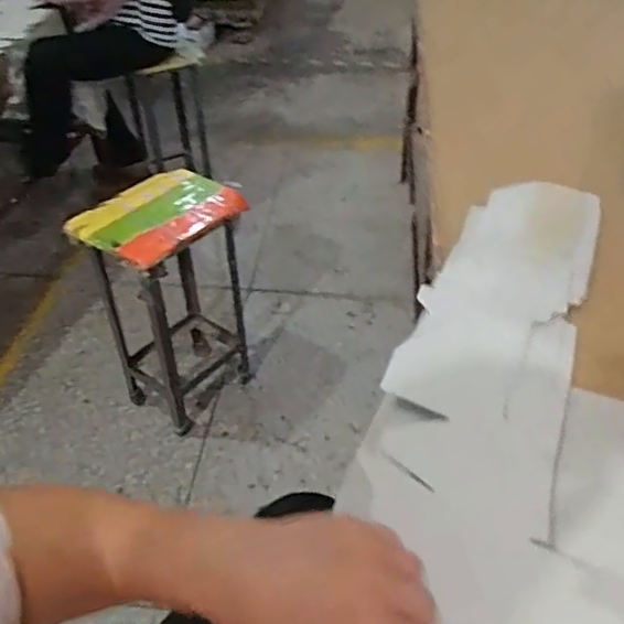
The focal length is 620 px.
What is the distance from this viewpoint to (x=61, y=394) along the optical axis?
4.997 ft

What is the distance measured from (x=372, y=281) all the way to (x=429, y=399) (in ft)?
3.927

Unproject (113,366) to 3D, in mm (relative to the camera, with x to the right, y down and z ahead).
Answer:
(-529, 145, 1659)

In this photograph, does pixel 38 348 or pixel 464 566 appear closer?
pixel 464 566

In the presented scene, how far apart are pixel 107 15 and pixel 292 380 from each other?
1.062 m

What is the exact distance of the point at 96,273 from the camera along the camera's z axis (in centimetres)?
194.0

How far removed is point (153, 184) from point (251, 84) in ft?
4.949

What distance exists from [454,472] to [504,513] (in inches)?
2.37

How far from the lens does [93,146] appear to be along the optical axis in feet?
7.405

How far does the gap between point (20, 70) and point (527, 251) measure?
2.014m

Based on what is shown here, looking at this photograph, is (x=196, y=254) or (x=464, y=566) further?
(x=196, y=254)

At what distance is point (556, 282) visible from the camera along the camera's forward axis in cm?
81.3

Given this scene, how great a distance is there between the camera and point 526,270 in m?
0.831

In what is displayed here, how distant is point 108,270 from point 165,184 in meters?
0.645

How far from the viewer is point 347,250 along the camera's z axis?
1857mm

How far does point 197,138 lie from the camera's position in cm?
260.6

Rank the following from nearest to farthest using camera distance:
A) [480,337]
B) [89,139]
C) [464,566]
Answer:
1. [464,566]
2. [480,337]
3. [89,139]

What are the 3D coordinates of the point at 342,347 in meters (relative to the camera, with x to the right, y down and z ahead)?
(0.083, 0.098, 1.703)

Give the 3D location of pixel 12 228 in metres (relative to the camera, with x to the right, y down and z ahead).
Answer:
(-0.947, -0.263, 1.976)

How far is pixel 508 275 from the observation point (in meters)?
0.828

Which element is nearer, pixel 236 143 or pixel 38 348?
pixel 38 348

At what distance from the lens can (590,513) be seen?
58.0 cm

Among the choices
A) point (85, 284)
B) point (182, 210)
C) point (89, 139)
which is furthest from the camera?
point (89, 139)
